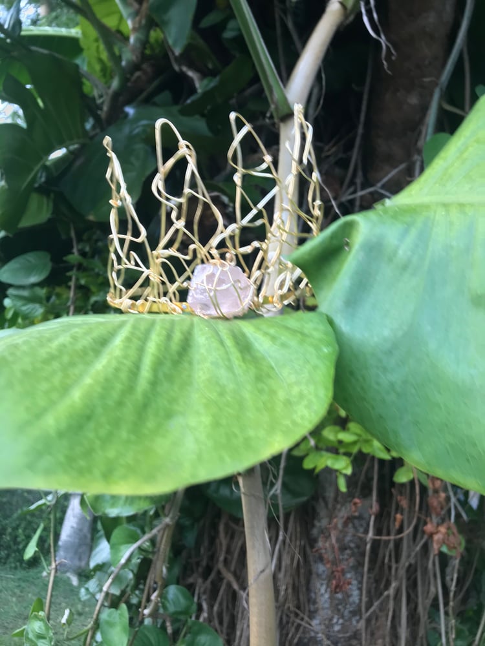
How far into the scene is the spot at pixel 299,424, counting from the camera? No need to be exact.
38 cm
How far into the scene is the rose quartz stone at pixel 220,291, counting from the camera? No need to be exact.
51 cm
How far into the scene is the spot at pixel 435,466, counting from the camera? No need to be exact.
42 cm
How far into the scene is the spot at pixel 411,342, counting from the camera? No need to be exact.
44 cm
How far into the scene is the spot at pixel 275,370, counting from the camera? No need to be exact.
41 cm
